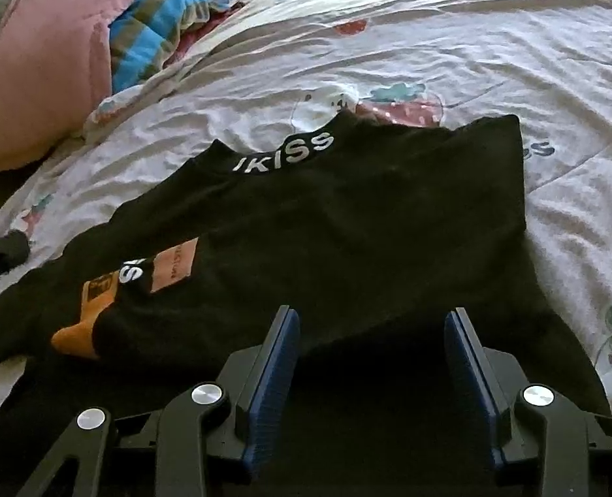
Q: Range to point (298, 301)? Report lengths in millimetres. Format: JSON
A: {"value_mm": 229}
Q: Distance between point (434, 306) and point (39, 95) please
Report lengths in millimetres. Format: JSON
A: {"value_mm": 775}
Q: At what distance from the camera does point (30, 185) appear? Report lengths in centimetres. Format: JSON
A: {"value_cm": 62.3}
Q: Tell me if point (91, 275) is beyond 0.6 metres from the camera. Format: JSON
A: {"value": false}
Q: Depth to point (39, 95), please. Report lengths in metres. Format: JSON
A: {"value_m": 0.598}
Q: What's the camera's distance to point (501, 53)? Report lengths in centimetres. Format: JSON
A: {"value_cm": 33.0}
